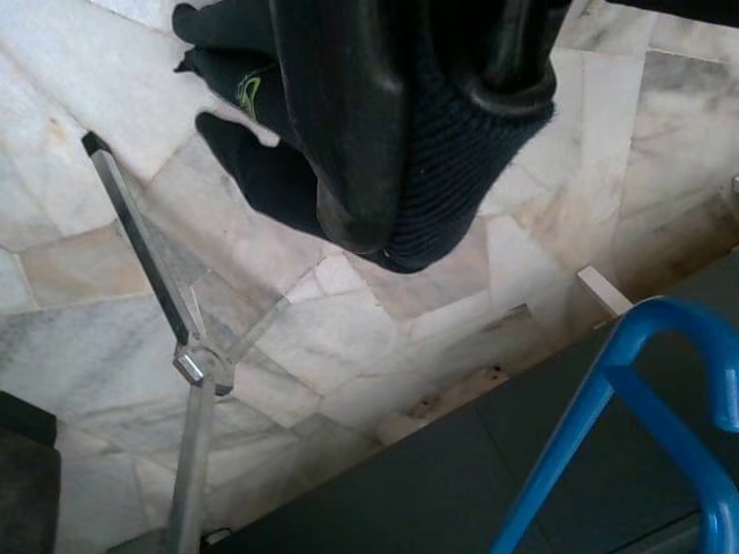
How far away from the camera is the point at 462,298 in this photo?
1063mm

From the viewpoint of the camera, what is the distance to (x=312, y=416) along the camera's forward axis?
118.2 centimetres

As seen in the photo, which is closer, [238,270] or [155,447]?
[238,270]

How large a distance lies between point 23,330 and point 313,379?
0.573 meters

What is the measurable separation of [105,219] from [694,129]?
3.691 ft

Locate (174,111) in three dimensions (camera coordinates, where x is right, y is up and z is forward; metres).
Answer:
(-0.283, 0.253, 0.666)

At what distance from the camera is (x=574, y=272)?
1.110 meters

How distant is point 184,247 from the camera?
80.3 cm

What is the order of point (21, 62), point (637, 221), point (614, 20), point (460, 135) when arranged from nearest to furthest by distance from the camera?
point (460, 135)
point (21, 62)
point (614, 20)
point (637, 221)

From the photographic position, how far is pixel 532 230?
3.251 feet

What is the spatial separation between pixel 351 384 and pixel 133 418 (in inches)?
19.48

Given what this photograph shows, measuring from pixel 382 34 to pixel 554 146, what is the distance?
0.919 metres

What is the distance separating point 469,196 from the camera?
0.066 meters

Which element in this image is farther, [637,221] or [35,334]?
[637,221]

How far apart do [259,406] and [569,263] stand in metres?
0.807

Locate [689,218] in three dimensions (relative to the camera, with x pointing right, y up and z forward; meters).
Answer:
(0.762, 0.163, 1.104)

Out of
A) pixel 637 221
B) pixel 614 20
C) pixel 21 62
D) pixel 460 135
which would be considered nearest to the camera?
pixel 460 135

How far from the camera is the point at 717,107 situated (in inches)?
36.53

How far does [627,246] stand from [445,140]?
1205 millimetres

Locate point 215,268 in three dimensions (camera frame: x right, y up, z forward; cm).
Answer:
(-28.3, 3.3, 84.4)

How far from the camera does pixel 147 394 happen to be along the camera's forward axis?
38.68 inches

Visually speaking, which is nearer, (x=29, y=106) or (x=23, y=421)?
(x=29, y=106)

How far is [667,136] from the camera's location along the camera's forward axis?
936mm
